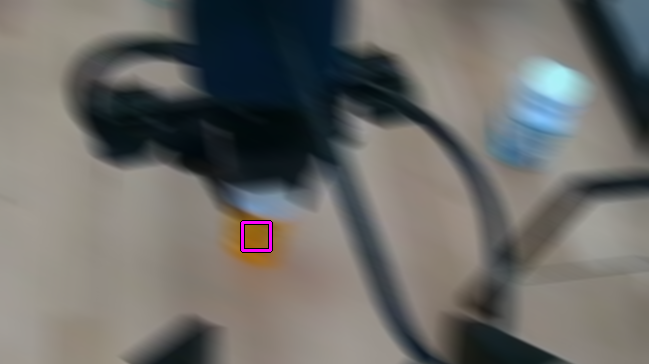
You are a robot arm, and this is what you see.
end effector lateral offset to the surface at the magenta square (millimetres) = left: 29
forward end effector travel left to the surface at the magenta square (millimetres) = 278
